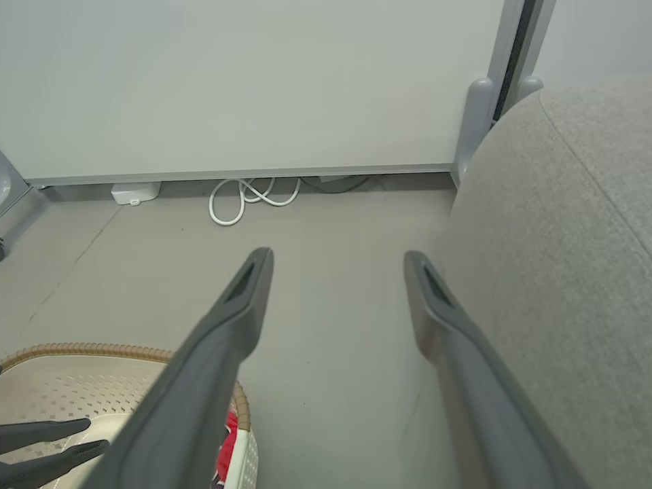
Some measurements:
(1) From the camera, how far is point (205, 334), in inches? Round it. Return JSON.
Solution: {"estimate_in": 3}
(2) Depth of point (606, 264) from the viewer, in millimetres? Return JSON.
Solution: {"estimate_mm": 155}
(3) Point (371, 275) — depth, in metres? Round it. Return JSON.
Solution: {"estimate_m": 0.56}
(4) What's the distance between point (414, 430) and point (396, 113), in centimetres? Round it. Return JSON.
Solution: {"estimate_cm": 49}
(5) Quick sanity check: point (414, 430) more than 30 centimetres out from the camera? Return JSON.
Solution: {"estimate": true}
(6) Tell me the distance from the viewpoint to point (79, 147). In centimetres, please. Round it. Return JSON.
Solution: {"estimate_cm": 65}
